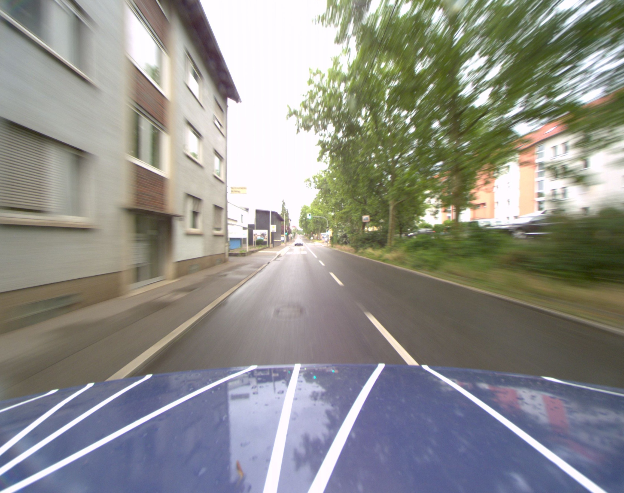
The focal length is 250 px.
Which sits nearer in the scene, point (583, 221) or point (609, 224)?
point (609, 224)

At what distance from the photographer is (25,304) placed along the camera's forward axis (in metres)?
3.84

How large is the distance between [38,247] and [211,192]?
8.62m

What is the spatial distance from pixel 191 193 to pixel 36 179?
597 cm

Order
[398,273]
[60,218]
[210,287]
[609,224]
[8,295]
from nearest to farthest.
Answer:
1. [8,295]
2. [60,218]
3. [609,224]
4. [210,287]
5. [398,273]

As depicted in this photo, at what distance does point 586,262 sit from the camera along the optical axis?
532 centimetres

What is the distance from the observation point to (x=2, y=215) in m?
3.53

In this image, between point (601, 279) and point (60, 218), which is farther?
point (601, 279)

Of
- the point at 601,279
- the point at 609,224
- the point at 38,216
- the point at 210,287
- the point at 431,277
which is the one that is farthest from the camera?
the point at 431,277

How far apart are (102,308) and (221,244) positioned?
847 centimetres

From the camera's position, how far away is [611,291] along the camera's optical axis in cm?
539

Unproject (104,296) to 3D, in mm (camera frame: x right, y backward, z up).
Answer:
(-4798, -5470, -1158)

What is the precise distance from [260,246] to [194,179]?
22.6m

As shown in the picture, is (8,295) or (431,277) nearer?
(8,295)

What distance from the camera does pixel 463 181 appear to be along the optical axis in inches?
490

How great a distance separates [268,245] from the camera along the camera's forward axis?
37250 mm

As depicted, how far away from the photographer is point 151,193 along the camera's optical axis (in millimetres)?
7380

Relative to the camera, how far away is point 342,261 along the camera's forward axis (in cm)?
1665

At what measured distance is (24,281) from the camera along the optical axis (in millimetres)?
3800

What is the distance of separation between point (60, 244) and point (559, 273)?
1037 cm

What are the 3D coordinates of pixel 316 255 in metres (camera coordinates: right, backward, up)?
(0.34, -22.90, -0.77)

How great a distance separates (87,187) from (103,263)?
170cm

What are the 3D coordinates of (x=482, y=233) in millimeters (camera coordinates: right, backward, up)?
(5671, -8650, 438)
